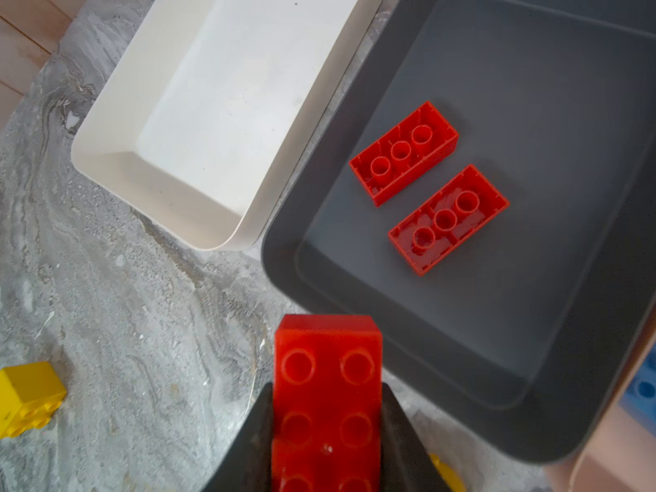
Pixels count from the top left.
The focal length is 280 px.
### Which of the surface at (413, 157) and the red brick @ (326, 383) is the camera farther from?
The surface at (413, 157) lies farther out.

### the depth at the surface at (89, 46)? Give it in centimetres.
Estimated at 31.8 cm.

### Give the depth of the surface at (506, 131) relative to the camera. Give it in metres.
That's 0.191 m.

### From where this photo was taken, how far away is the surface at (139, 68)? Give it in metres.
Its depth is about 0.249 m.

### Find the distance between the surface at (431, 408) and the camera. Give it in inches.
Approximately 6.9 in.

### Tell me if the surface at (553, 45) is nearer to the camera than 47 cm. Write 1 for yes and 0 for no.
1

